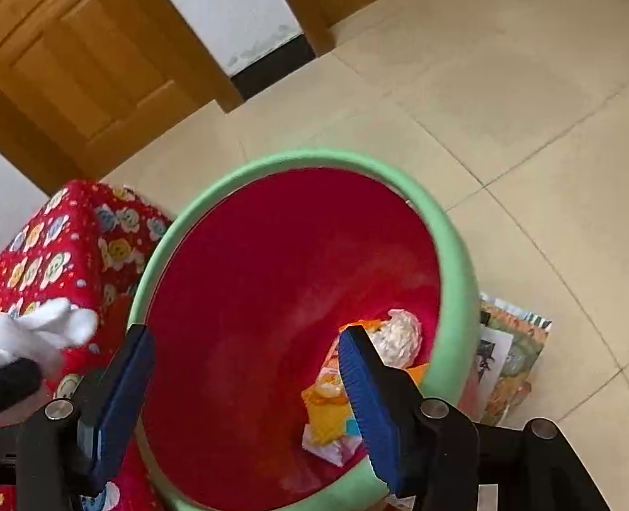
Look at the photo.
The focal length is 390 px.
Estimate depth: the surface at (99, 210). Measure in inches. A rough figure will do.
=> 16 inches.
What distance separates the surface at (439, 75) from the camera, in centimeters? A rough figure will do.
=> 109 centimeters.
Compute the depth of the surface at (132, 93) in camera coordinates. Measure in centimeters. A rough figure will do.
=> 147 centimeters.
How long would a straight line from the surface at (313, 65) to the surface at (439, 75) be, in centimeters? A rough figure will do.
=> 55 centimeters.
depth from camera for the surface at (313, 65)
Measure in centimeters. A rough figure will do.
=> 142 centimeters.
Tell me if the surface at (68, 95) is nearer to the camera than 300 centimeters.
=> Yes.
